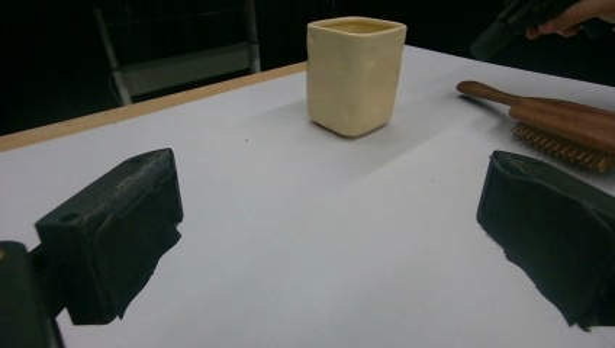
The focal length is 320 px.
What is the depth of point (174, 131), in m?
0.369
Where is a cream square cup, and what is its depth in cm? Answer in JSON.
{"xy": [354, 71], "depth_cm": 30.0}
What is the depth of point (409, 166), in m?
0.309
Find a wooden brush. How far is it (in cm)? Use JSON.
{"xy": [557, 121], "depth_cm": 31.2}
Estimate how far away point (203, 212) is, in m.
0.252
